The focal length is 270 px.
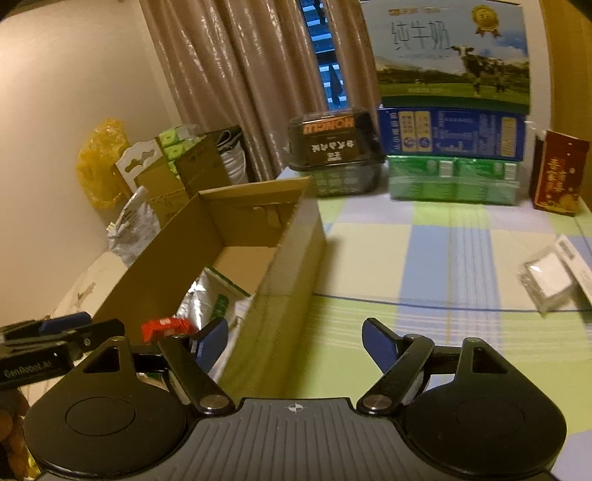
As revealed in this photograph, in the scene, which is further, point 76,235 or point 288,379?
point 76,235

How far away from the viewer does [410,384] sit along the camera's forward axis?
0.207 ft

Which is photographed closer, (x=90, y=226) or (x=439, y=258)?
(x=439, y=258)

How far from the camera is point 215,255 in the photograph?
0.512 metres

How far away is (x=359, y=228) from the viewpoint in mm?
485

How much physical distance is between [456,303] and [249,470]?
357mm

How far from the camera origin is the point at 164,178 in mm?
1060

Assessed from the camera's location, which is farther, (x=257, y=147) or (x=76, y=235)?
(x=257, y=147)

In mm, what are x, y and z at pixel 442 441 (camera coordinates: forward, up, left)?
(40, -37, -29)

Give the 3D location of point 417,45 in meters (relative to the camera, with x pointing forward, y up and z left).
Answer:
(0.308, 0.331, -0.192)

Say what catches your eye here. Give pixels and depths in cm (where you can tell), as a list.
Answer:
- clear packet (551,281)
- checked tablecloth (444,259): 37.9 cm

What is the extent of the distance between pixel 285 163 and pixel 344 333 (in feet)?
4.923

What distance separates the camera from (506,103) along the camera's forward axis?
30.2cm

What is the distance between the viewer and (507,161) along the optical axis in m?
0.369

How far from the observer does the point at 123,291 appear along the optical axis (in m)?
0.313

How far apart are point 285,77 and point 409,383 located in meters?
1.636

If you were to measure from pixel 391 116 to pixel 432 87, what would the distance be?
95 mm

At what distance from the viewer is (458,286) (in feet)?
1.099
